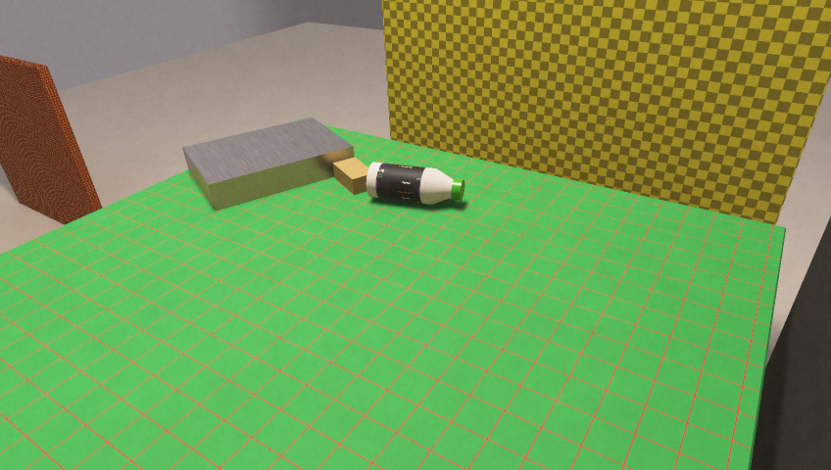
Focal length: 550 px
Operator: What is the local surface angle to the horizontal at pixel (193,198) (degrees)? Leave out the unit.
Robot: 0
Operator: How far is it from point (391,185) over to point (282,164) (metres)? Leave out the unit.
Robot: 0.181
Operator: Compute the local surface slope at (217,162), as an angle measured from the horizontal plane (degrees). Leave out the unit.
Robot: 0
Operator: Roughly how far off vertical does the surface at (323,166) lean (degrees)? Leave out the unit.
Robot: 0
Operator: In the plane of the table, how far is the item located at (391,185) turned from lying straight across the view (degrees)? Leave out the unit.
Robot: 18
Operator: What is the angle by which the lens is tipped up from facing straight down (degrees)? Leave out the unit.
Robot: 58
